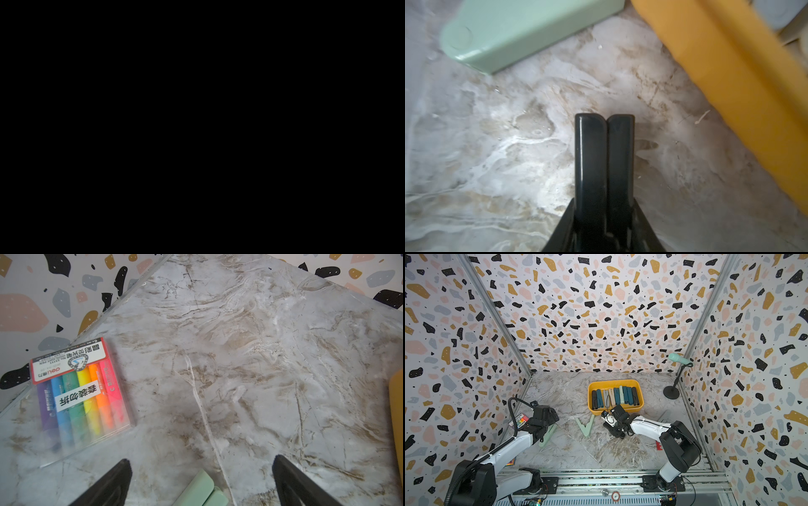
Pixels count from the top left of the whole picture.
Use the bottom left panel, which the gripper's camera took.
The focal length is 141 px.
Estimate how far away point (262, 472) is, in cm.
17.5
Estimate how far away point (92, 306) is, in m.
0.283
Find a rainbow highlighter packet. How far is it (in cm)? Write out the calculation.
Position in the image: (81, 395)
Edges: (57, 351), (88, 446)
Span in the image = √((88 - 57)² + (446 - 351)²) = 100 px
True span ≈ 13.3 cm
Depth = focal length · true span / span in the image = 141 · 13.3 / 100 = 18.8 cm
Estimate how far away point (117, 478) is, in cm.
8.1
